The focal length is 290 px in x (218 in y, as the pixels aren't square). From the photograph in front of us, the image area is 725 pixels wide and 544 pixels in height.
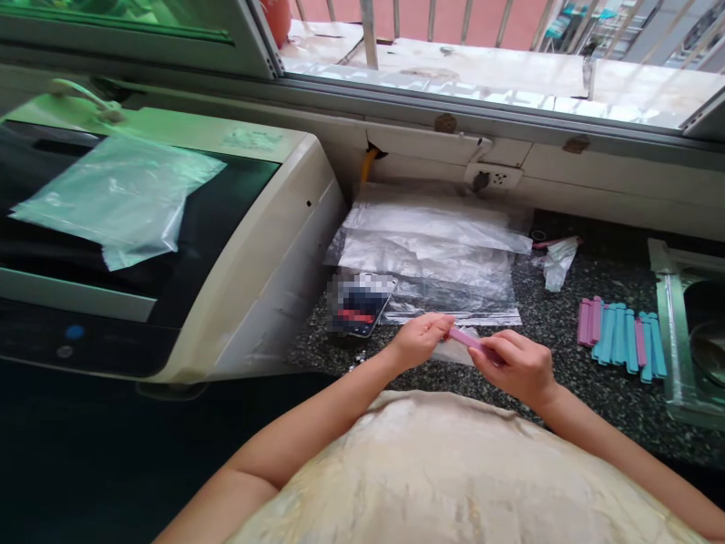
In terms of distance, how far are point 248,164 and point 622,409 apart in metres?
0.83

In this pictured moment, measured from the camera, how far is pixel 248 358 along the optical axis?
1.855 ft

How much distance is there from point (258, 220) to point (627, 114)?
1113 mm

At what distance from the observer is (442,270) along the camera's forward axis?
0.56 metres

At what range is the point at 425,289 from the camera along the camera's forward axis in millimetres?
565

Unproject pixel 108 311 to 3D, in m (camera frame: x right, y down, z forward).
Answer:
(-0.348, 0.075, 0.475)

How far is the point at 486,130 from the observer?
1.629 feet

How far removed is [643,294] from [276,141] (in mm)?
806

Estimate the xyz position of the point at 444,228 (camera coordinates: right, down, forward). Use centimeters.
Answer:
(16.9, -12.0, 57.6)

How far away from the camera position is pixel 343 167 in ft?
2.26

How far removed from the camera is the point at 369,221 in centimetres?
62.6

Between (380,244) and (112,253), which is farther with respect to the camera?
(380,244)

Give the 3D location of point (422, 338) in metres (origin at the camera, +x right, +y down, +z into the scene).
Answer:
(0.070, 0.102, 0.321)

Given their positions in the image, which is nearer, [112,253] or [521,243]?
[112,253]

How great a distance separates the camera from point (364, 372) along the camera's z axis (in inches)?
12.93

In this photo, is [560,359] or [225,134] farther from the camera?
[225,134]

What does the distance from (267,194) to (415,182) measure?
365 millimetres

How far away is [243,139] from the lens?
540 mm

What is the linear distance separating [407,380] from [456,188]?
55.3cm

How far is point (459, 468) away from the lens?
0.18 meters

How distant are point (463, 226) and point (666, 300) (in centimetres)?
47.0
